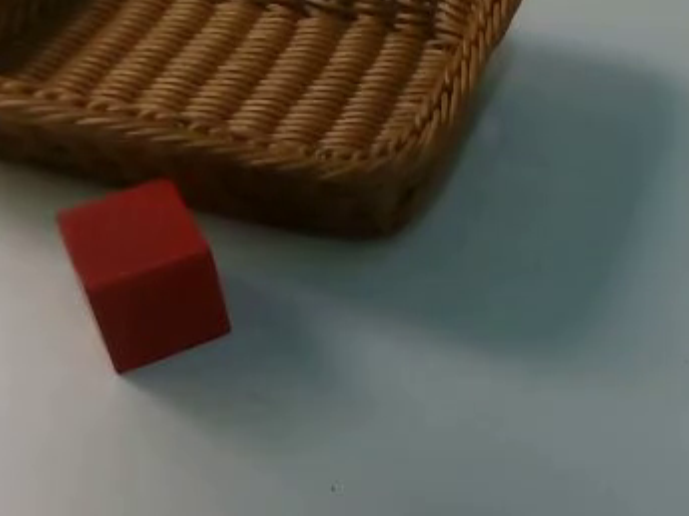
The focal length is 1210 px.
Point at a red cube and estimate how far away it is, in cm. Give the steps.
Location: (142, 259)
Opposite edges: (117, 194), (178, 351)
Size in pixels = √((178 − 117)² + (351 − 194)²) = 168 px
Physical size ≈ 6.7 cm
Depth = focal length × physical size ÷ size in pixels = 1210 × 6.7 ÷ 168 = 48.3 cm
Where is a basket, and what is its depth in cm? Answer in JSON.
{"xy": [110, 19], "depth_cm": 65.5}
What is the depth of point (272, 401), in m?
0.489
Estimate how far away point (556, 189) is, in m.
0.577
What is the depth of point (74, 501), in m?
0.457
